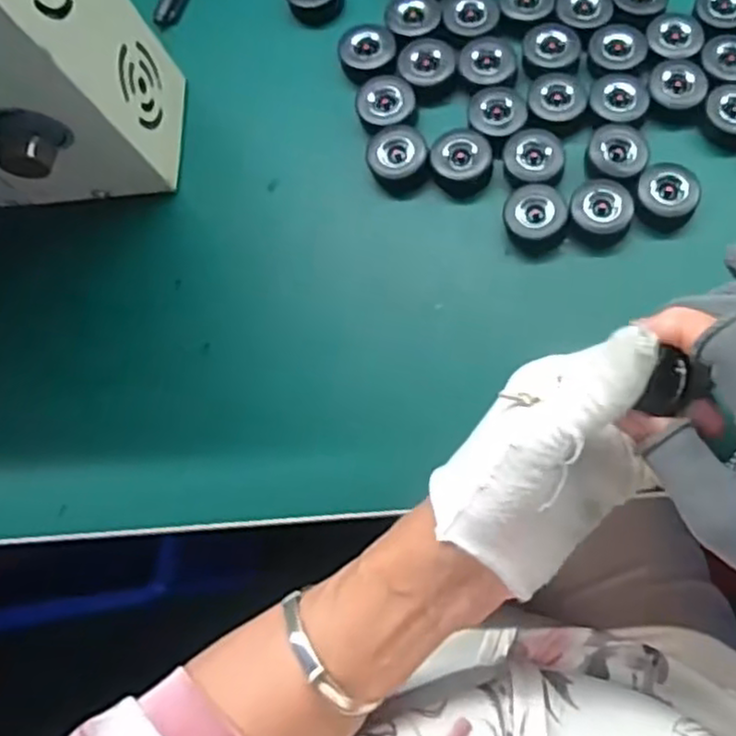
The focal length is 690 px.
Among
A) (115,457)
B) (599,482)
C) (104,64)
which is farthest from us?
(115,457)

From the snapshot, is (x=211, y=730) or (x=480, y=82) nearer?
(x=211, y=730)

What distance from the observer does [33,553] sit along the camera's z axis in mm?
1082

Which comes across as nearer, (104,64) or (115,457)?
(104,64)

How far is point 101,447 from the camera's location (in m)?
0.421

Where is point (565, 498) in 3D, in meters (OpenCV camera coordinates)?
(0.092, 0.059, 0.311)

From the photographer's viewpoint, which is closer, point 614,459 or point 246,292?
point 614,459

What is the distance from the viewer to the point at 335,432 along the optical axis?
417 millimetres

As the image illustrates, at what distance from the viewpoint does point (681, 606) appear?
0.449 meters

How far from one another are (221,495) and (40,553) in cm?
77.9

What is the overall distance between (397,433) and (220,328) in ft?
0.391

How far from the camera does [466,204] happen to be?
41.6cm

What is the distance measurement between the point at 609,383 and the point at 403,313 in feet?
0.569

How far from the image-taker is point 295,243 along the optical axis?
43.6 centimetres

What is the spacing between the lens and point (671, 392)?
288mm

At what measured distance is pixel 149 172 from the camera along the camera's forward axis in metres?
0.432

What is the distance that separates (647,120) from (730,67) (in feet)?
0.198

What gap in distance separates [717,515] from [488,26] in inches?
13.00

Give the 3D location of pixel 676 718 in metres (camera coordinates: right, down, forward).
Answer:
(0.163, 0.183, 0.357)

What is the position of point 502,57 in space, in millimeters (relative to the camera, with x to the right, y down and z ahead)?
(86, -199, 414)

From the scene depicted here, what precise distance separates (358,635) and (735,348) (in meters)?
0.204

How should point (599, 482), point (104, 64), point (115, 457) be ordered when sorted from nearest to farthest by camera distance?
point (599, 482) < point (104, 64) < point (115, 457)

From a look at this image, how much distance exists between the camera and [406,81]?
0.422 metres
